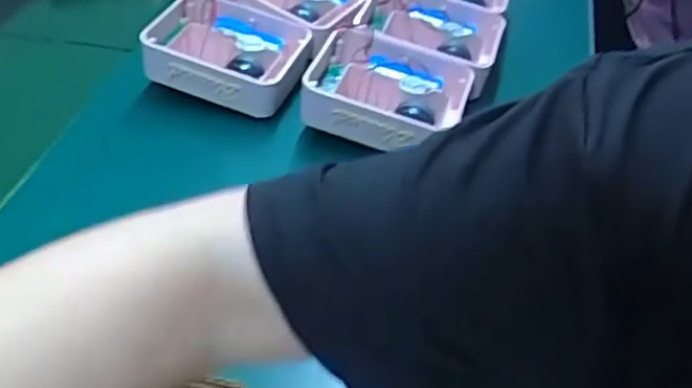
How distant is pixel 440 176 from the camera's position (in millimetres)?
241

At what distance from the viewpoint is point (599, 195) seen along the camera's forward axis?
0.22 m

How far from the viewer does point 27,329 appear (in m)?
0.24

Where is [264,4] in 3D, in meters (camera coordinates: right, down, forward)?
(-0.075, -0.173, 0.639)

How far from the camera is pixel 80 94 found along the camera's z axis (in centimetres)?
73.3

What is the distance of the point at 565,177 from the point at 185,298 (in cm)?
13.9

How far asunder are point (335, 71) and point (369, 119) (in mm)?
75

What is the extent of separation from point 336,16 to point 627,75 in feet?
1.48

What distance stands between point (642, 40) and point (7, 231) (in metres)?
0.74

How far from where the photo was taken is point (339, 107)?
537mm

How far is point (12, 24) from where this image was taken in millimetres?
715

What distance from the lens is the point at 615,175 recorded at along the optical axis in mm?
211

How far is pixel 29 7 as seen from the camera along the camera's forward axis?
74.0 cm

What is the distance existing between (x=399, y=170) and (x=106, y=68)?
540 mm

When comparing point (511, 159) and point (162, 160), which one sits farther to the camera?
point (162, 160)

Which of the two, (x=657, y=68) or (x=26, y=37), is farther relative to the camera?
(x=26, y=37)

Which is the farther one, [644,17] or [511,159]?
[644,17]

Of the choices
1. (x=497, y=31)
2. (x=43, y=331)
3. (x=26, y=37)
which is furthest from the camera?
(x=26, y=37)

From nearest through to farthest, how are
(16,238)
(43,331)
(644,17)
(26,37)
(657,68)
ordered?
(657,68) → (43,331) → (16,238) → (26,37) → (644,17)

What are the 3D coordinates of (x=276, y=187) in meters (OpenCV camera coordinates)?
(-0.027, -0.003, 0.279)

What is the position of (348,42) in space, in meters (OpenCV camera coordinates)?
(0.002, -0.128, 0.590)

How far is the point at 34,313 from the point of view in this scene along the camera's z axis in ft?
0.78

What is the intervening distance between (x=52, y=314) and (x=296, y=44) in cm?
42.0
